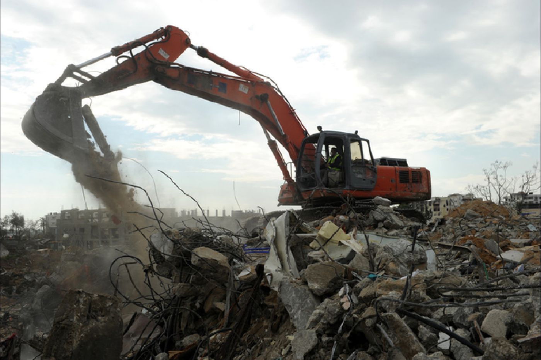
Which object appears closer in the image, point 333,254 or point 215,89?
point 333,254

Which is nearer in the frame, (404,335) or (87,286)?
(404,335)

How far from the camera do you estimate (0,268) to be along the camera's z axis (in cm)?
1512

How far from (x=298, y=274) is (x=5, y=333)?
9116 mm

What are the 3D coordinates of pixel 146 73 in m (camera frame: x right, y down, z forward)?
(-2.68, -2.30, 8.69)

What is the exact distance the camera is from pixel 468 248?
4965 millimetres

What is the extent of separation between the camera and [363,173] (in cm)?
889

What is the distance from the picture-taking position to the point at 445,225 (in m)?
8.79

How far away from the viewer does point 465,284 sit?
337 centimetres

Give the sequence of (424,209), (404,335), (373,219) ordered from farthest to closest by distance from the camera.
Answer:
(424,209)
(373,219)
(404,335)

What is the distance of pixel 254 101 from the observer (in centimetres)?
967

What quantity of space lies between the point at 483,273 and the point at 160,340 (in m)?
3.53

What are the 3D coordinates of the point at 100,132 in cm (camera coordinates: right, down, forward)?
(-344, -95, 816)

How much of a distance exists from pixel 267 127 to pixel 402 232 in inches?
164

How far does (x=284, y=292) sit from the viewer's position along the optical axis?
3.74 meters

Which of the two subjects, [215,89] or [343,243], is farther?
[215,89]

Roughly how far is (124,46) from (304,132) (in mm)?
4519

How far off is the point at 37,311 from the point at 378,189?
7915mm

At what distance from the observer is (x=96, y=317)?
4090 millimetres

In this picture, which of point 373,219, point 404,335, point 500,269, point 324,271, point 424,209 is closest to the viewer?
point 404,335

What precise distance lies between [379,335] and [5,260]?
18.0m

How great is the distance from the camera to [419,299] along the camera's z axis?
2.91 m

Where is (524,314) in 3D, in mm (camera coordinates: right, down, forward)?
(1595, 844, 2533)
